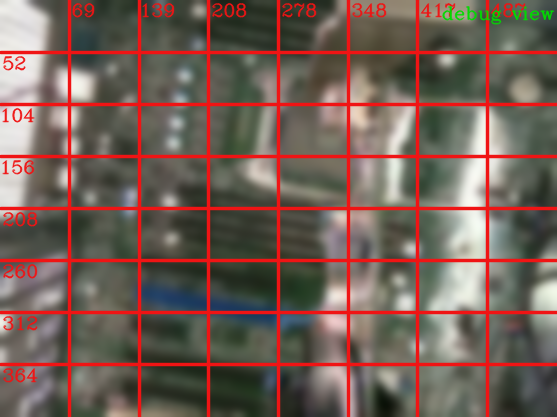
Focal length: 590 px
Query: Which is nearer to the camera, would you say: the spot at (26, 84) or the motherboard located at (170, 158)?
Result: spot at (26, 84)
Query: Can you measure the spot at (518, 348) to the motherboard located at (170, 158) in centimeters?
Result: 25.5
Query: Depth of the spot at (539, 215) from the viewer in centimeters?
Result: 36.2
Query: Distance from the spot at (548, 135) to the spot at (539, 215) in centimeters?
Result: 5.0
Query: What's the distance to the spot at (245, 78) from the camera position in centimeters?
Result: 36.4
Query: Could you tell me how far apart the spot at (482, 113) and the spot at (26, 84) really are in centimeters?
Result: 24.2
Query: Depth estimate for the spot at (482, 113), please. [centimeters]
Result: 31.5
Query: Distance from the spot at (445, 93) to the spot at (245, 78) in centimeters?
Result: 12.2
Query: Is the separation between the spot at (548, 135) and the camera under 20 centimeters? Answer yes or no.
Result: no
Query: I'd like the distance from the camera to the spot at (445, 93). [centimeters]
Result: 35.9
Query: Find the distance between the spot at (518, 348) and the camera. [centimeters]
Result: 37.6
